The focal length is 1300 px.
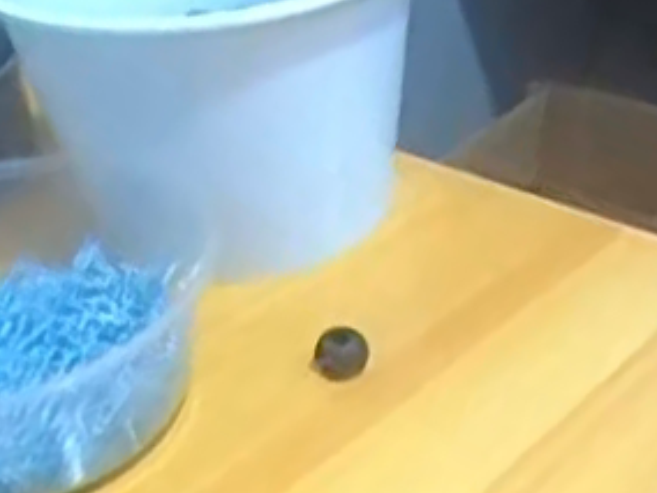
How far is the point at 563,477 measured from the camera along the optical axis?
393 millimetres

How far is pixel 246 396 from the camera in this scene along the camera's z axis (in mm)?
438

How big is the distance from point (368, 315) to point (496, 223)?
78 mm

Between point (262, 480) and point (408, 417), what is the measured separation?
54 mm

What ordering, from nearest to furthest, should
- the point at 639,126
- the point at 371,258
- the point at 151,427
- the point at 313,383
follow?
the point at 151,427 < the point at 313,383 < the point at 371,258 < the point at 639,126

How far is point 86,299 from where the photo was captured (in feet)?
1.508

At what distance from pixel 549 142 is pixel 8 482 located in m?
0.741

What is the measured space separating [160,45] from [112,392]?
0.112m

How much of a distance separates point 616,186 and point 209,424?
0.705m

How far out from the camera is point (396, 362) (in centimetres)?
44.9

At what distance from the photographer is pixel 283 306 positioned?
18.59 inches

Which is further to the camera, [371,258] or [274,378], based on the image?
[371,258]

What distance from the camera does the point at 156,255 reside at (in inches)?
19.58

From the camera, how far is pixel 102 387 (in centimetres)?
41.5

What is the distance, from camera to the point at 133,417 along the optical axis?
1.309ft

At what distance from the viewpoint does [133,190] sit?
47.3 centimetres

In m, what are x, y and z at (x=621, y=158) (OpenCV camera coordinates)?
(0.236, -0.071, 1.035)

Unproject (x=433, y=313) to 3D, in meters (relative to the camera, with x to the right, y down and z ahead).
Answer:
(0.038, 0.024, 0.473)

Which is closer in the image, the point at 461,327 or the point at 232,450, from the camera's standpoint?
the point at 232,450

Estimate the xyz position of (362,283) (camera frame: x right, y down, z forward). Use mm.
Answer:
(13, 14, 490)

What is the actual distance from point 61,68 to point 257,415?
13.3 cm

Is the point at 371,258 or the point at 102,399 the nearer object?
the point at 102,399

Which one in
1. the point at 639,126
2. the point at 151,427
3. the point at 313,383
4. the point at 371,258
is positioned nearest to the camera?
the point at 151,427
